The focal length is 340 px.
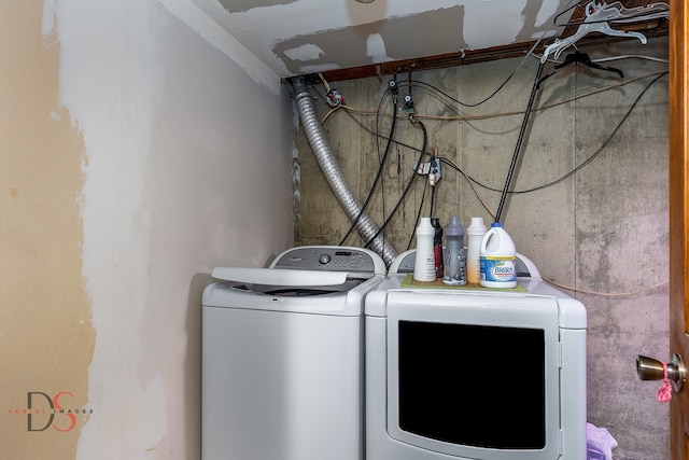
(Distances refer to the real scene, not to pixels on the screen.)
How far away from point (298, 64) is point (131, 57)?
100cm

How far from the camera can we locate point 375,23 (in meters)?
1.54

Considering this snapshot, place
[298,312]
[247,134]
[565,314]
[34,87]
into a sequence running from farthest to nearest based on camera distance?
[247,134] → [298,312] → [565,314] → [34,87]

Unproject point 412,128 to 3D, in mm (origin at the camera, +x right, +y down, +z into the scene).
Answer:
(403, -596, 2020)

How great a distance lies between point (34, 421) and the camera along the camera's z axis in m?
0.83

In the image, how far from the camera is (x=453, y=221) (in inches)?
58.8

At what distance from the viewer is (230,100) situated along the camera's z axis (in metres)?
1.59

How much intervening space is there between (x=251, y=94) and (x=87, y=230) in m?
1.10

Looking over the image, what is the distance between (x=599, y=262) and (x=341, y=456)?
1.54 meters

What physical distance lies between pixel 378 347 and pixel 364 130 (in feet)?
4.54

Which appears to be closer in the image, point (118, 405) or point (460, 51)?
point (118, 405)

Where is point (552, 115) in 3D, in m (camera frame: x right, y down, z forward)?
(1.10, -0.60, 1.81)

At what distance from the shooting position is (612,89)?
1739mm

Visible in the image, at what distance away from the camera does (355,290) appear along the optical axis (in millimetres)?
1206

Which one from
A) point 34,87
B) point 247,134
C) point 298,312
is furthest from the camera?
point 247,134

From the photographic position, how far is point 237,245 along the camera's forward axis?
1.61 m

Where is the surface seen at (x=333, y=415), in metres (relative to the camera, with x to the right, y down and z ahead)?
(-0.04, 0.63, 1.16)

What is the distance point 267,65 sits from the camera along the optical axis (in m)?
1.91

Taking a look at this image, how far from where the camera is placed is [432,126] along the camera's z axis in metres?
1.99

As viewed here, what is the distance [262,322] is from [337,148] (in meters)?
1.26

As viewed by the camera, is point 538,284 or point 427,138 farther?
point 427,138

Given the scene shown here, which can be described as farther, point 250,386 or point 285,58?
point 285,58

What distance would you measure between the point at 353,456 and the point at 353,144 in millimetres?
1609
